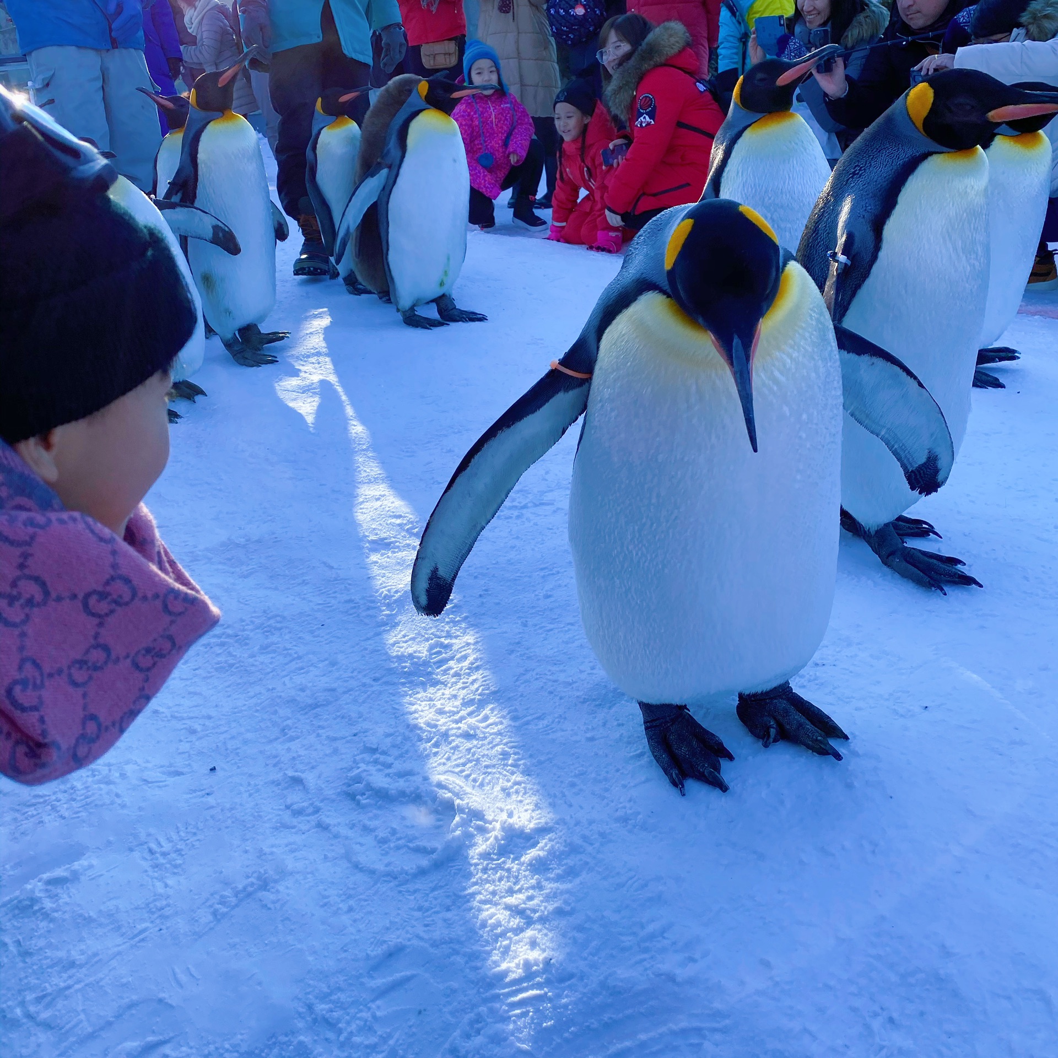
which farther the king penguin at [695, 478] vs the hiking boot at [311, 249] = The hiking boot
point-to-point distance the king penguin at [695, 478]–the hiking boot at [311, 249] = 3.37 meters
